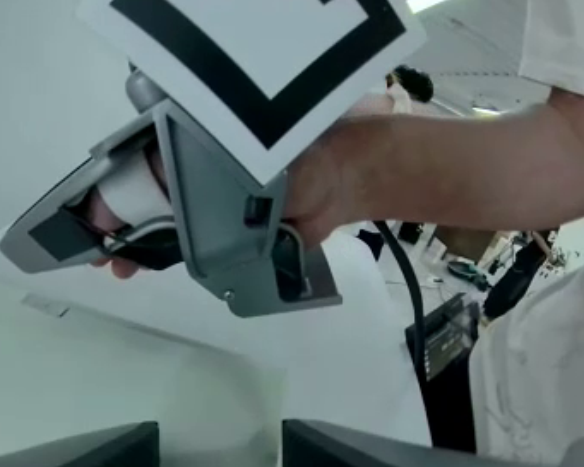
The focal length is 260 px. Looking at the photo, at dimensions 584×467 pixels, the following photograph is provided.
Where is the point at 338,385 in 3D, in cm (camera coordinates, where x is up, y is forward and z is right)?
(-12.4, 19.7, 4.4)

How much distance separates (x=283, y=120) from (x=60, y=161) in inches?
31.11

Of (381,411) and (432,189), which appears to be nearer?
(432,189)

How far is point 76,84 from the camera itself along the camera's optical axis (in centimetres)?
55.7

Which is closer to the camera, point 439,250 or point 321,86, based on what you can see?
point 321,86

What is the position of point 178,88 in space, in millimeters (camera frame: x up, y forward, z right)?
(44, 68, -30)

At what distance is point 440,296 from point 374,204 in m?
2.612

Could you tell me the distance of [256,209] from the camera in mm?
102

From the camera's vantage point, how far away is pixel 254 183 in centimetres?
9.2

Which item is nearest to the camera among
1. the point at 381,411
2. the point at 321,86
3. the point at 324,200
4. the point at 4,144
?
the point at 321,86

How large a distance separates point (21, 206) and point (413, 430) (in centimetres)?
78.8

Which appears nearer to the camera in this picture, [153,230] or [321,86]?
[321,86]

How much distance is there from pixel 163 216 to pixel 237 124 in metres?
0.055

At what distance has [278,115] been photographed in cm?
8.2

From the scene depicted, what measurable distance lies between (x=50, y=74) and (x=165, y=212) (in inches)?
29.37

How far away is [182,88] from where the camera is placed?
0.224 feet

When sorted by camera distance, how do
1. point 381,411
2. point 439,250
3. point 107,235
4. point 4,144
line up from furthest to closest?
point 439,250
point 4,144
point 381,411
point 107,235

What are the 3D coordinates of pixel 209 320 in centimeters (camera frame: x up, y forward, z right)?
(-8.1, 22.2, -7.5)

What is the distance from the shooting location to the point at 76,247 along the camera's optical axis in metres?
0.098

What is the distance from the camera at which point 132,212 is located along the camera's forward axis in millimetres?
100

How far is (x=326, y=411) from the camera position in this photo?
171 millimetres

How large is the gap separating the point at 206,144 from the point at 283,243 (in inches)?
2.49

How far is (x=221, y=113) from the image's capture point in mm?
75
